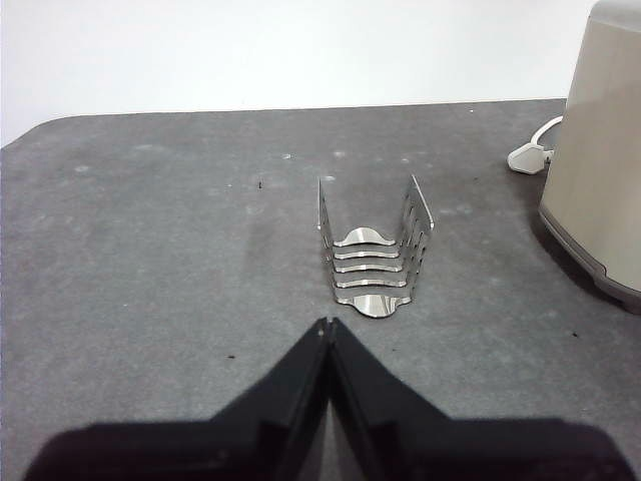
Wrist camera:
* **the spot at (319, 442) camera distance (inches):** 4.4
* **true distance the spot at (142, 197) to the rack near (374, 249) (inches):** 9.7
* **greater camera distance (the spot at (140, 49), the rack near (374, 249)):** spot at (140, 49)
* **the spot at (142, 197) camera distance (inches):** 18.2
* **estimated depth of the spot at (199, 105) (inches):** 27.7
* **farther from camera (the spot at (161, 221) vs the spot at (422, 41)):** spot at (422, 41)
